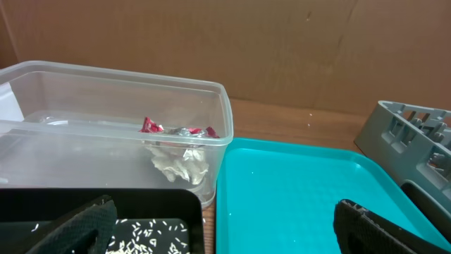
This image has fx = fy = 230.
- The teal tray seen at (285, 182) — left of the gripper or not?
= Nope
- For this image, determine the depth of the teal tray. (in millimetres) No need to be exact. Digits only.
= 365
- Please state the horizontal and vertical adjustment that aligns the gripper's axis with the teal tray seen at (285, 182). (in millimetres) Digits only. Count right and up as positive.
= (95, -167)
